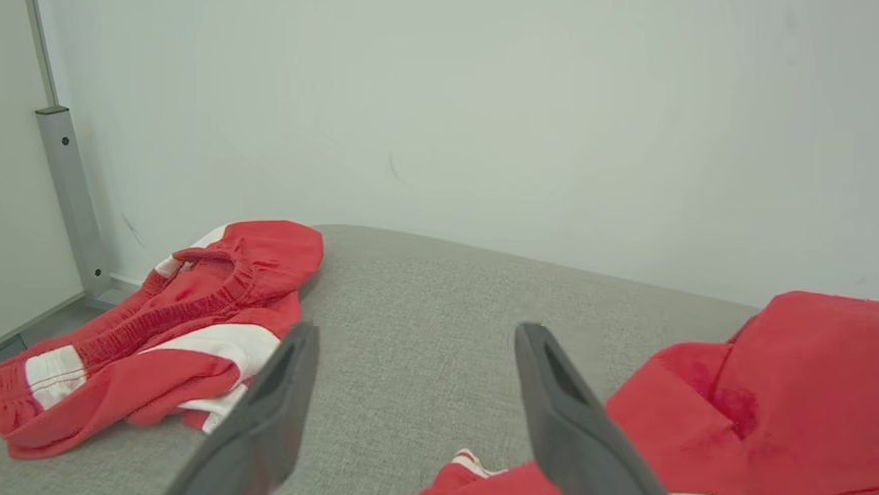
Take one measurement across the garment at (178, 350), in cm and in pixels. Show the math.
Physical span ≈ 21.1 cm
Opposite edges: (10, 455), (319, 263)
Apparent span = √((319 − 10)² + (455 − 263)²) = 364 px
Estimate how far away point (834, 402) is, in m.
0.210
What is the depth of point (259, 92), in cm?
63.5
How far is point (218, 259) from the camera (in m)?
0.328
